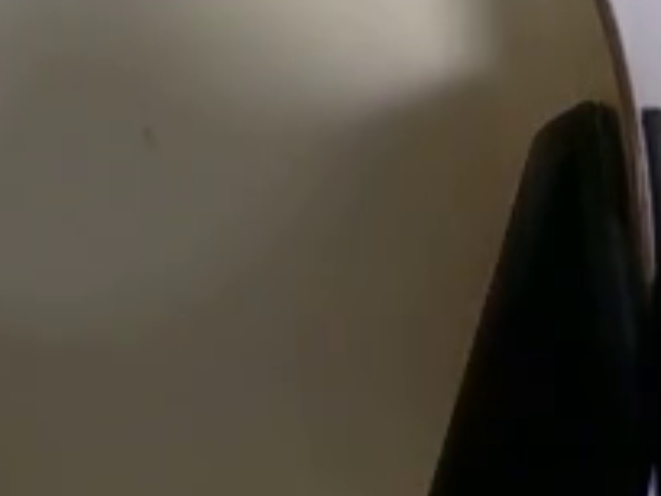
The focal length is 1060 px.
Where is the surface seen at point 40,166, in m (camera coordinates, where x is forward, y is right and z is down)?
(0.175, -0.043, -0.013)

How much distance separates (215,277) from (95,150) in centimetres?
2.8

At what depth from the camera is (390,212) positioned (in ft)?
0.507

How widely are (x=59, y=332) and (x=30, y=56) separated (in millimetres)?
43

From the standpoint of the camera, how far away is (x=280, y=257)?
0.535ft

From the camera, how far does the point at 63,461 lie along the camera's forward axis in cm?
17.1

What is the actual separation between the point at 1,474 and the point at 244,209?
0.053 m

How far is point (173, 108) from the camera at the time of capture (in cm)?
16.9

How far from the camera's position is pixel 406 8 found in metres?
0.151

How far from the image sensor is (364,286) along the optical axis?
0.157 meters

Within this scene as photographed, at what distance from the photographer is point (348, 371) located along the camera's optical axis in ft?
0.516

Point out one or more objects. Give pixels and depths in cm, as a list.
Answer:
- small bowl (102, 205): 17.3 cm

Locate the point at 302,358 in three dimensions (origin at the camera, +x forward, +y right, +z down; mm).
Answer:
(161, -3, 16)

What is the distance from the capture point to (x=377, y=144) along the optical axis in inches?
6.13
